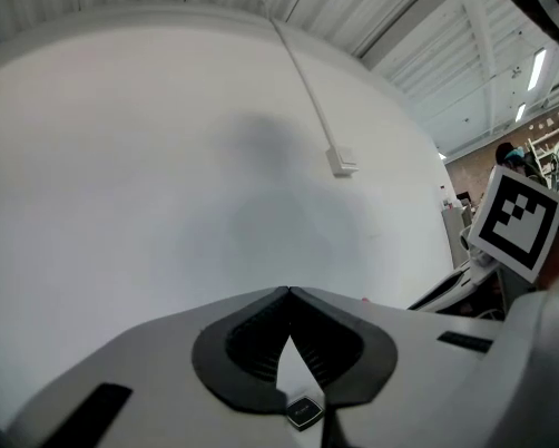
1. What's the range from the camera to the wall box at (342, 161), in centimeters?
43.4 cm
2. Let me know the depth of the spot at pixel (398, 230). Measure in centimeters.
55.8 cm
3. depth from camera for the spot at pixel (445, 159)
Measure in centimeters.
286.4 cm
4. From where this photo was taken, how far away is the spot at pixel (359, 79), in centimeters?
79.1 cm
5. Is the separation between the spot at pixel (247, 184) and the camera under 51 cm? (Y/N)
Y
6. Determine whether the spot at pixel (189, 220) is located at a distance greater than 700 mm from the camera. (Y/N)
N
